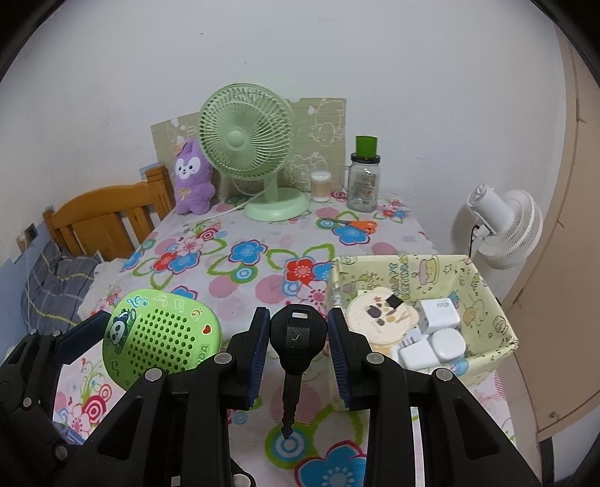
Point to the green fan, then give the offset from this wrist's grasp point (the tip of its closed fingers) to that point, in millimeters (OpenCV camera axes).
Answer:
(248, 150), offset (-97, -240, 273)

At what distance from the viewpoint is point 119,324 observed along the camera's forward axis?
0.115m

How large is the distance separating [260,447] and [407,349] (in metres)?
0.208

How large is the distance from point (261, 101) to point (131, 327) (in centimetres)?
40.0

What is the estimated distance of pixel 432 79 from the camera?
1.408 feet

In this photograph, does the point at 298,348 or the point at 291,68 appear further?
the point at 291,68

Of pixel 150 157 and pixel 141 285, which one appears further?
pixel 150 157

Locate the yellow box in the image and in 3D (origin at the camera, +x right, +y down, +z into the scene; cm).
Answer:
[484,296], at (22.1, 4.7, 20.6)

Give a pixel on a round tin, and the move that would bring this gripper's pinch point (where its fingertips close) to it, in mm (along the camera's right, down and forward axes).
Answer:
(379, 324), offset (82, 33, 92)

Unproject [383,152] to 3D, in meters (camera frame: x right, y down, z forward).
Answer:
(0.246, -0.303, 0.592)

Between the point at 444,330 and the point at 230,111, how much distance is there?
19.58 inches

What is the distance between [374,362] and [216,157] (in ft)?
1.561

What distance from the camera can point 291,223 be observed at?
52.7 cm

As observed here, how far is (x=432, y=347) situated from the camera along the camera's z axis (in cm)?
23.8

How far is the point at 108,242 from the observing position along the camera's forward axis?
757 millimetres

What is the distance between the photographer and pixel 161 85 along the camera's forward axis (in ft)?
1.482

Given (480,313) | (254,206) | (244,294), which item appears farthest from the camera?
(254,206)

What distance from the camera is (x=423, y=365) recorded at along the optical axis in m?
0.229

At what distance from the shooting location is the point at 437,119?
505mm

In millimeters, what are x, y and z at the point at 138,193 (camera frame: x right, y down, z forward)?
(-547, -215, 630)
